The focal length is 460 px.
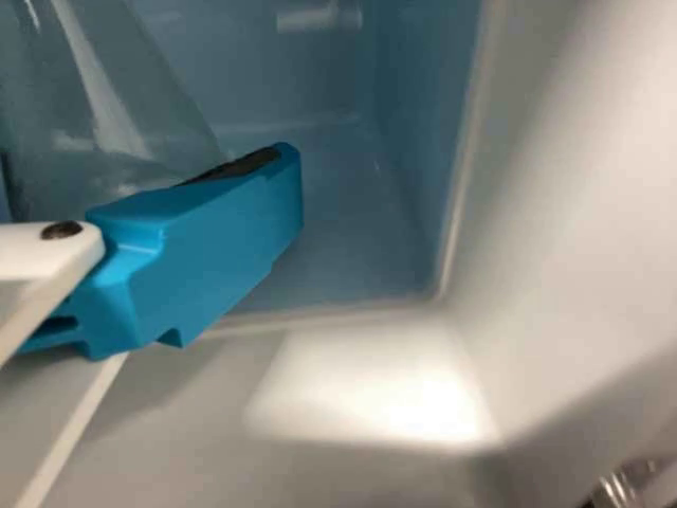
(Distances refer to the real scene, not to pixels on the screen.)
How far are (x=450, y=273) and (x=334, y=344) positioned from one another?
0.148 feet

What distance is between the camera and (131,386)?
14.8 centimetres

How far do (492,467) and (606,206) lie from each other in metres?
0.081

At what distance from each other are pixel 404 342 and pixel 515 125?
81 mm

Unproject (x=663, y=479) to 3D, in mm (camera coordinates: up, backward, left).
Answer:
(-40, -82, -58)

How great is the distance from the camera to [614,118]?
6.9 cm

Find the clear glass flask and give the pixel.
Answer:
[101,106]

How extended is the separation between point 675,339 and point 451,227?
0.270ft

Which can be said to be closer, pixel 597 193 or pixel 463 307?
pixel 597 193

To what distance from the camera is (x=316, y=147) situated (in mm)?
229

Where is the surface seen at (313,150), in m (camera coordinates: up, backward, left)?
(0.052, -0.228, 0.010)

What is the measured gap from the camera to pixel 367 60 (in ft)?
0.722

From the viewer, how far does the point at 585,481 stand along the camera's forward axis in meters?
0.092

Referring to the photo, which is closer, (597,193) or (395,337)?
(597,193)

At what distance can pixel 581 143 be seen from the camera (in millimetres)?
77

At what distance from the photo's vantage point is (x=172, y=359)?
15.5 centimetres

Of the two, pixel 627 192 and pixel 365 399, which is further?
pixel 365 399

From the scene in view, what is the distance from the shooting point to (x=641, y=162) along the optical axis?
65 millimetres
